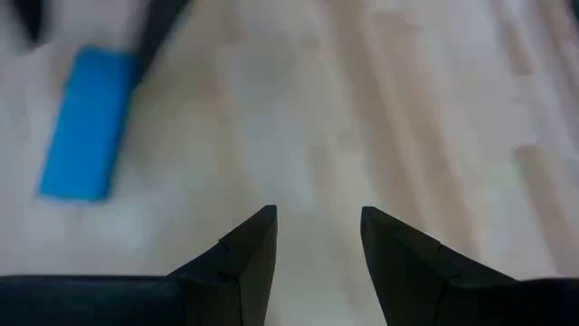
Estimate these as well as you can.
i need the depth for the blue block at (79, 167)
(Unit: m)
0.128 m

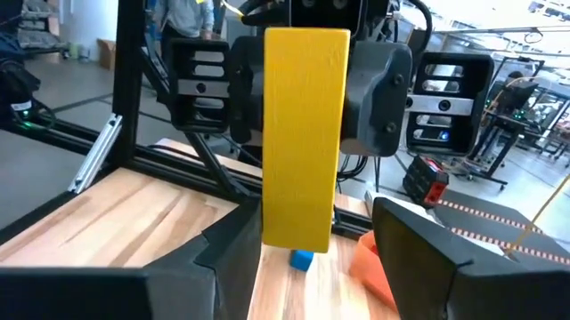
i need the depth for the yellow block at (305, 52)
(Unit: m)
0.089 m

